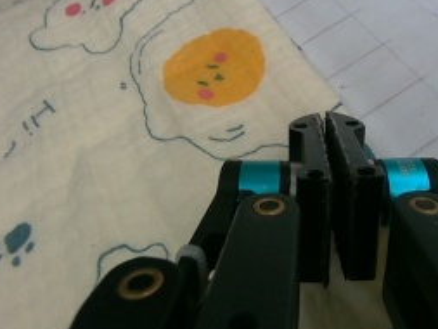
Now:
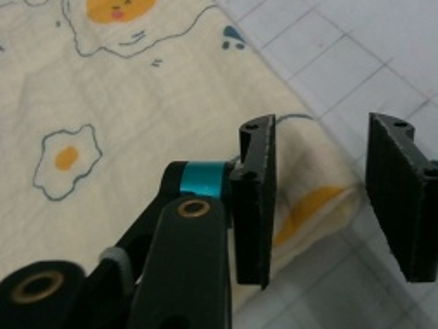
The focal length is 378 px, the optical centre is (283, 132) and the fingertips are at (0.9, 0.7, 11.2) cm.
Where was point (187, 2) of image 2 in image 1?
[303, 99]
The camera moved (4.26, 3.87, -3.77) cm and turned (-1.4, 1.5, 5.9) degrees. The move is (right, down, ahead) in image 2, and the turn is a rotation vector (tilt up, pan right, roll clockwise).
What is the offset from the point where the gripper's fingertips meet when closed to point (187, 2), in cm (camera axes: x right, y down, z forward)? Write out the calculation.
In image 1: (303, 99)
Lens distortion: small
Without the rotation = (303, 99) rotated by (1.4, -1.5, -5.9) degrees = (289, 88)
Shift in x = 289 - 187 = 102 px
Pixels from centre = 289 - 283 = 6 px
Depth = (focal length · move right - pixels from centre · move ahead) / shift = (378 · 4.26 - 6 · (-3.77)) / 102 = (1610.28 - (-22.62)) / 102 = 1632.9 / 102 = 16.0 cm
Right of the camera = (x - centre x) · depth / focal length = (187 - 283) · 16.0 / 378 = -4.1 cm
Down from the camera = (y - centre y) · depth / focal length = (2 - 132) · 16.0 / 378 = -5.5 cm
From the fingertips = (right, down, depth) - fingertips = (-4.1, -5.5, 16.0) - (0.9, 0.7, 11.2) = (-5.0, -6.2, 4.8) cm
Between the fingers? no
